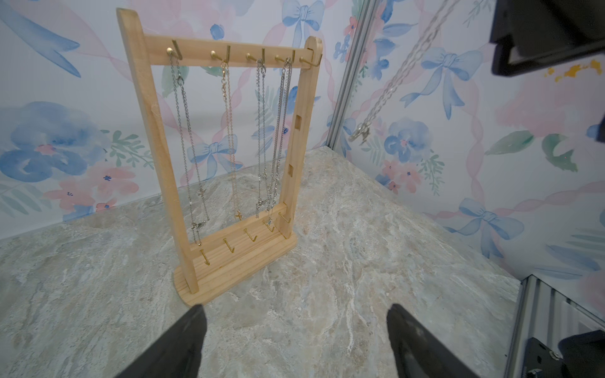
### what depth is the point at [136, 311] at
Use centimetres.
About 34.0 centimetres.

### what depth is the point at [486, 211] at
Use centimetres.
About 58.4 centimetres.

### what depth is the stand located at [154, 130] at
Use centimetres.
About 21.0 centimetres.

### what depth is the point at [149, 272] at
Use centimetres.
About 38.8 centimetres.

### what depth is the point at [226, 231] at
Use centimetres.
About 36.9 centimetres.

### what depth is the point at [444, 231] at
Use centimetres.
About 61.8 centimetres.

